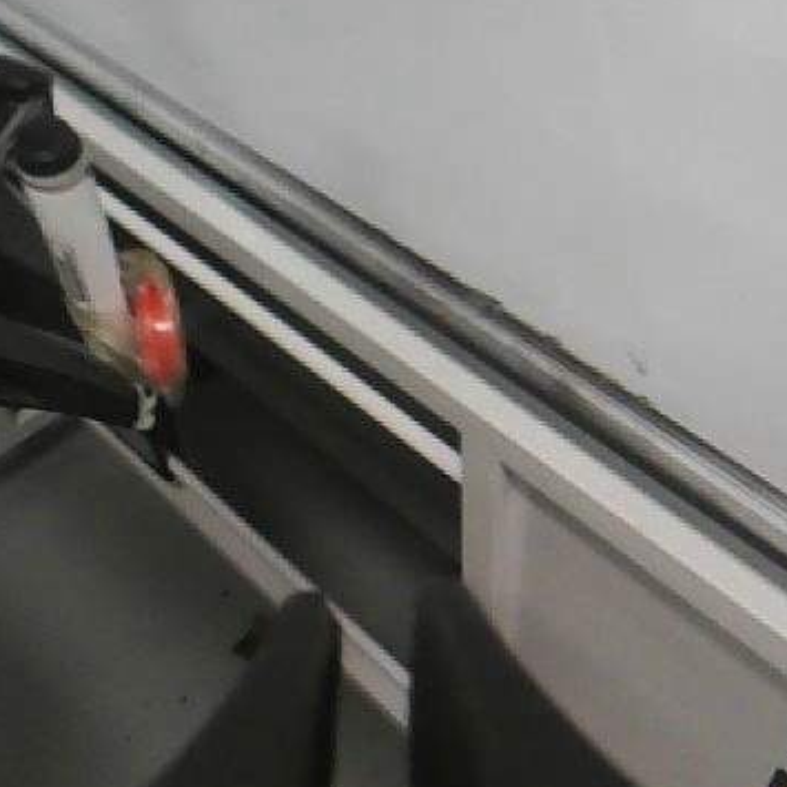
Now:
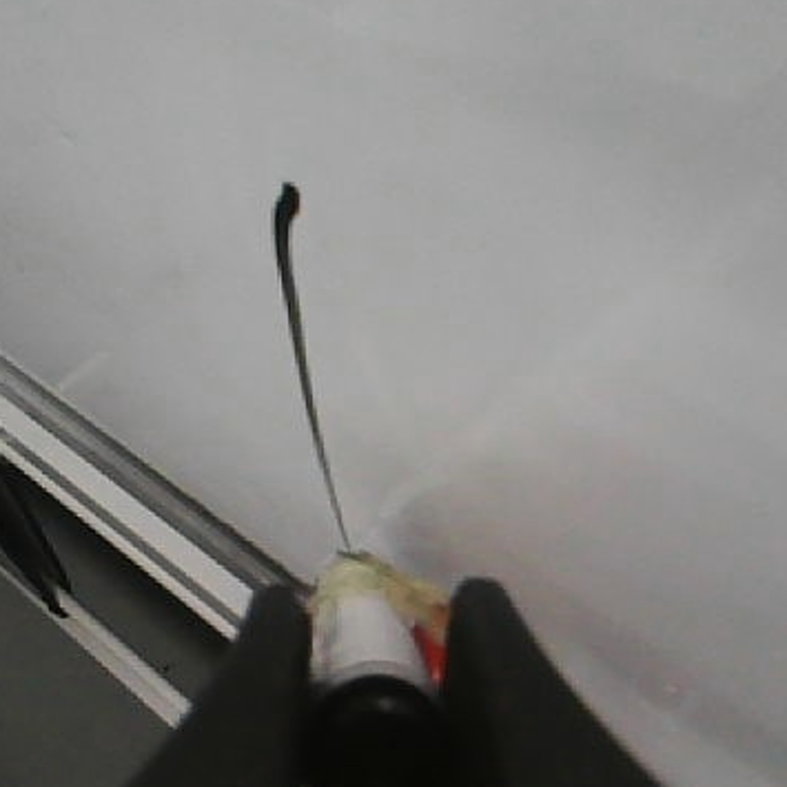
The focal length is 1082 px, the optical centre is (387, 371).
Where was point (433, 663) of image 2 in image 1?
on the gripper
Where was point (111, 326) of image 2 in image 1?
[359, 62]
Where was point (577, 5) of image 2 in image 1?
out of view
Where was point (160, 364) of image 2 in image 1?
[394, 90]
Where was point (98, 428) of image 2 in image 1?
[305, 190]
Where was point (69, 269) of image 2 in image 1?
[338, 8]
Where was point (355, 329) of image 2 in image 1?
out of view
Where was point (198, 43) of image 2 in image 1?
out of view
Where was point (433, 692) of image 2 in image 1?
on the gripper
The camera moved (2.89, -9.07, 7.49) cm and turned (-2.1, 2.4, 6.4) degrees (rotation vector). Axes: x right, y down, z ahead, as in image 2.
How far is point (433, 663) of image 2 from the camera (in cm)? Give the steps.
Match in image 1: it moves with the camera, so can't triangulate
Estimated depth ≈ 10.3 cm
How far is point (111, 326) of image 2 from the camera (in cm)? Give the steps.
Match in image 1: (359, 62)
Lens distortion: small
Corrected for the turn = (359, 62) rotated by (2.1, -2.4, -6.4) degrees = (276, 26)
Parallax in y = 26 − 326 = -300 px
Pixels from centre = 26 − 371 = -345 px
Depth = (focal length × move down − pixels from centre × move ahead) ÷ parallax = (1082 × (-9.07) − (-345) × 7.49) ÷ (-300) = (-9813.74 − (-2584.05)) ÷ (-300) = -7229.69 ÷ (-300) = 24.1 cm
